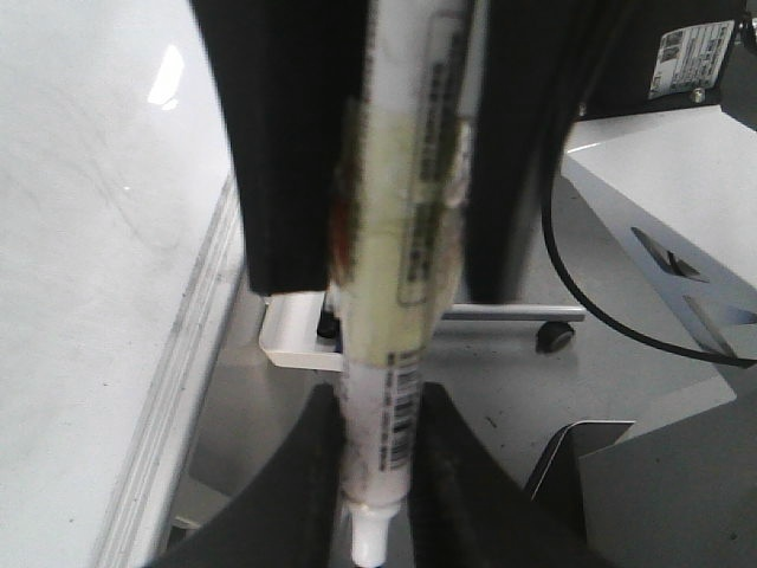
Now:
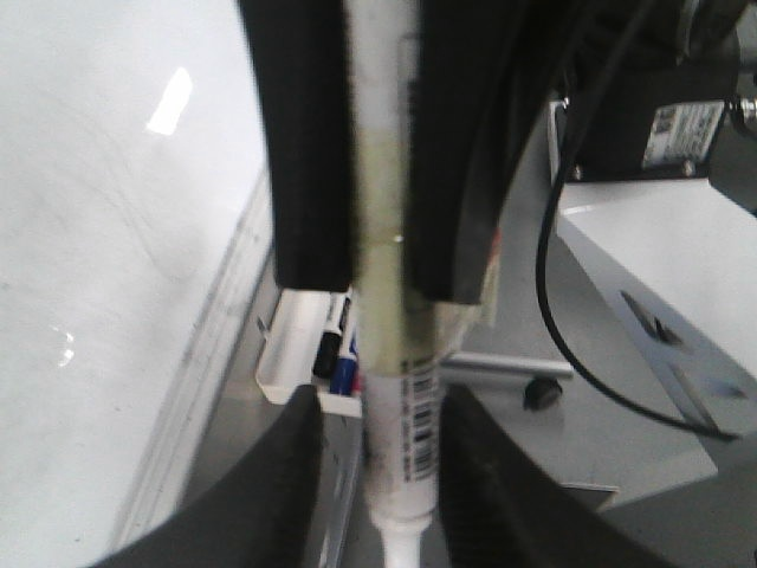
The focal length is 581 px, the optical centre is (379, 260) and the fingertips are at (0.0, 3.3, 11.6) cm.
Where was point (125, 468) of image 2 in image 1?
[119, 442]
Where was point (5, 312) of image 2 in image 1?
out of view
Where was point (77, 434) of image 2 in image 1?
[63, 413]
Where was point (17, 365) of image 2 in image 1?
out of view
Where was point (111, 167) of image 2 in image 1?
[84, 139]
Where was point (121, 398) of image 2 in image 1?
[108, 373]
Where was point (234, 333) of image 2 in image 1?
[226, 299]
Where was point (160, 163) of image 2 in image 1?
[138, 132]
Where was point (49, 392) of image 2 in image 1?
[28, 373]
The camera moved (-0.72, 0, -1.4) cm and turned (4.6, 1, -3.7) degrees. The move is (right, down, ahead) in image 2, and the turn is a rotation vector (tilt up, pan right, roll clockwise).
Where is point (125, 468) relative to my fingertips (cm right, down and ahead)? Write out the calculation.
Same point in image 1: (119, 442)
Lens distortion: small
Corrected for the turn = (119, 442) rotated by (-4.6, -1, 3.7) degrees = (86, 478)
Shift in x = 86 − 125 = -39 px
Pixels from centre = 86 − 379 = -293 px
Depth = (focal length × move right − pixels from centre × move ahead) ÷ shift = (581 × (-0.72) − (-293) × (-1.4)) ÷ (-39) = (-418.32 − 410.2) ÷ (-39) = -828.52 ÷ (-39) = 21.2 cm
Right of the camera ≈ -9.1 cm
Down from the camera ≈ 7.5 cm
From the fingertips = (right, down, depth) − fingertips = (-9.1, 7.5, 21.2) − (0.0, 3.3, 11.6) = (-9.1, 4.2, 9.6) cm
If I closed now, would that point be between the fingertips? no
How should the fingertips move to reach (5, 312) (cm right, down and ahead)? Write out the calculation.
Same point in image 1: out of view, so can't triangulate
Depth by eye ≈ 21.0 cm
Right of the camera ≈ -13.3 cm
Down from the camera ≈ 1.9 cm
From the fingertips = (right, down, depth) − fingertips = (-13.3, 1.9, 21.0) − (0.0, 3.3, 11.6) = (-13.3, -1.4, 9.4) cm
If I closed now, would that point be between the fingertips? no
